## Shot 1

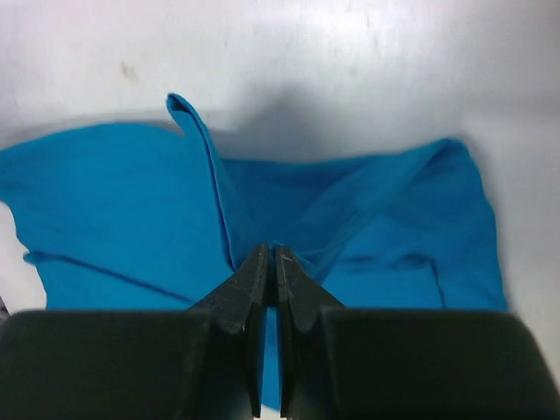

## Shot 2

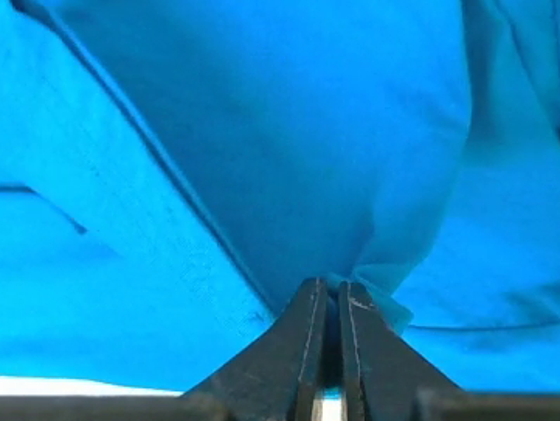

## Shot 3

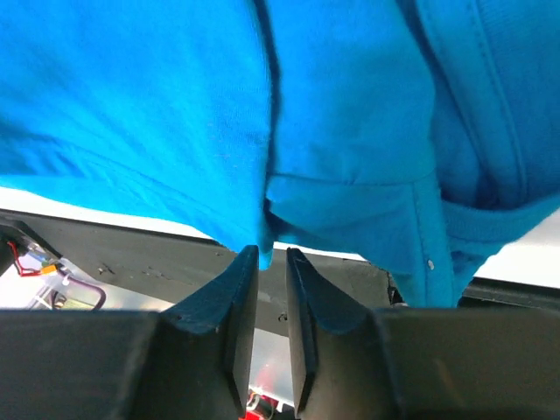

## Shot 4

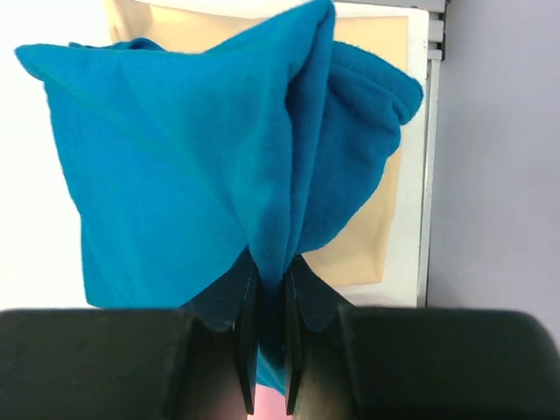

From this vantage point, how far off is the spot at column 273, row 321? 11.1 cm.
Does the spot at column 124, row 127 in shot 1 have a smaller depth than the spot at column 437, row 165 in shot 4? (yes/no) Yes.
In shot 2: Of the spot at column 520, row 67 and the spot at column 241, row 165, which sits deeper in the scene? The spot at column 241, row 165.
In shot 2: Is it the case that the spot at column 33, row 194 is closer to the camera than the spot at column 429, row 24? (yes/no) No.
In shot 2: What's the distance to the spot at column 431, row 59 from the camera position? 17.6 cm.
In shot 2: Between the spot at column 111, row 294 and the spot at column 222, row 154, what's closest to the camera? The spot at column 222, row 154.
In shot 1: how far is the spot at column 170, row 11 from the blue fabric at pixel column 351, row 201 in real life 20.0 cm.
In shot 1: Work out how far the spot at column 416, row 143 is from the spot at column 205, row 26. 17.4 cm.
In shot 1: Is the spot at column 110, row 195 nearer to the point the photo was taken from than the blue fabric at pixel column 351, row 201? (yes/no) No.
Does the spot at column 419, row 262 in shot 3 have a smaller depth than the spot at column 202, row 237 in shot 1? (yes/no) Yes.
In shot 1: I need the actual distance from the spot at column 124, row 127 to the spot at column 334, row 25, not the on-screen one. 21.8 cm.
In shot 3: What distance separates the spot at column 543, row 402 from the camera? 2.8 cm.
